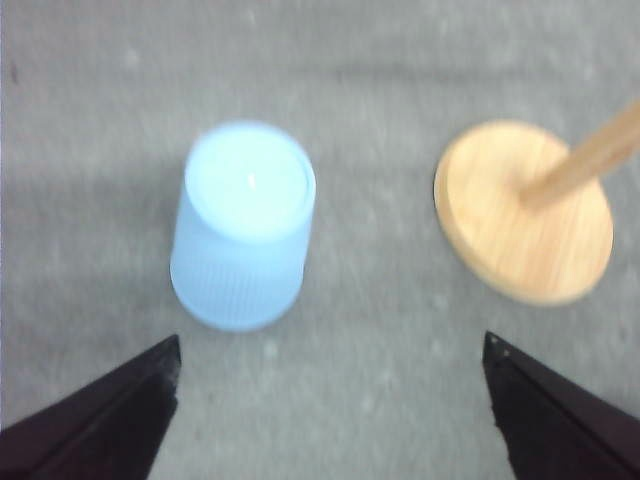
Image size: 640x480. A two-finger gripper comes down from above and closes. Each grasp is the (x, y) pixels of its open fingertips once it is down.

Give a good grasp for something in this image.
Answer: [[158, 217], [325, 235]]

